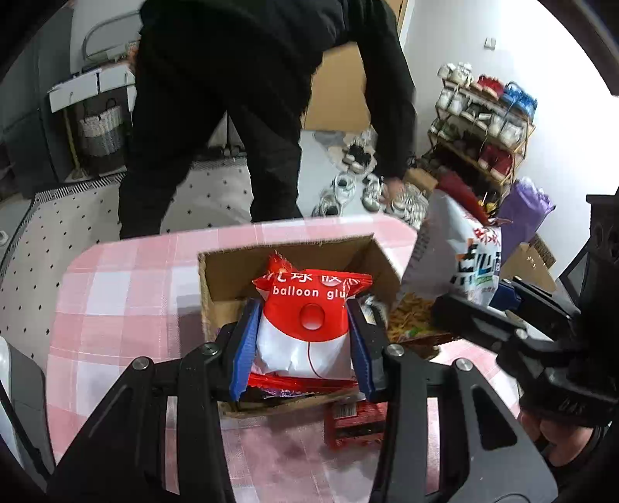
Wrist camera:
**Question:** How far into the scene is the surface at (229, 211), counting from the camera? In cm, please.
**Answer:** Close to 138.7 cm.

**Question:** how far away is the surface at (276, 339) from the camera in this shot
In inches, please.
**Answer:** Roughly 3.7 in.

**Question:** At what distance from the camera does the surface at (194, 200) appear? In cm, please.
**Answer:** 141.5 cm, roughly.

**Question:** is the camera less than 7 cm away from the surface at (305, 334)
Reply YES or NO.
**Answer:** NO.

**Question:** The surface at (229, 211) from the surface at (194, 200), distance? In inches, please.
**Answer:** Roughly 10.7 in in a straight line.

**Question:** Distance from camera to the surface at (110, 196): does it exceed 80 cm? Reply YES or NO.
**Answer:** YES.

